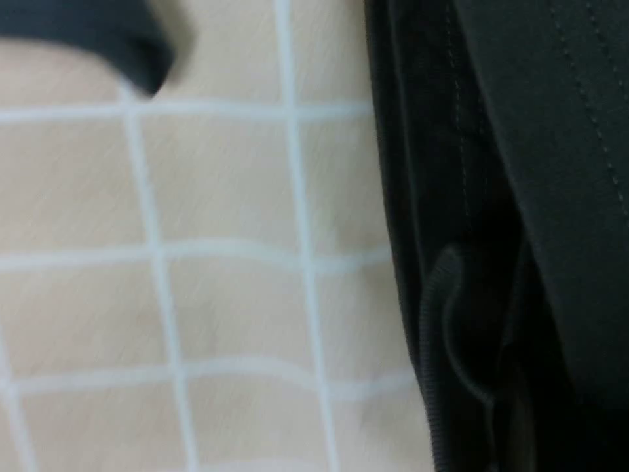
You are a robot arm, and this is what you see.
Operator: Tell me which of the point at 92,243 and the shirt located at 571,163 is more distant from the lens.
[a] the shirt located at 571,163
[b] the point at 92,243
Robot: b
